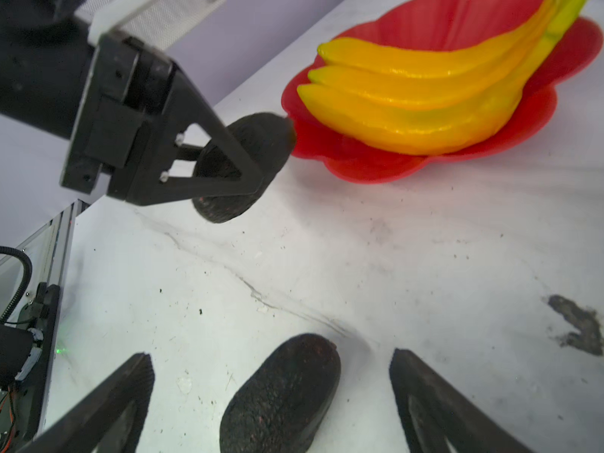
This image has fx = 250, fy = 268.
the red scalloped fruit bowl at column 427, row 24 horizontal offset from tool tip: right: 187 millimeters
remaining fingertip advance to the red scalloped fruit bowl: 292 millimeters
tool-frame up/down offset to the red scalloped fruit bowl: up: 144 millimeters
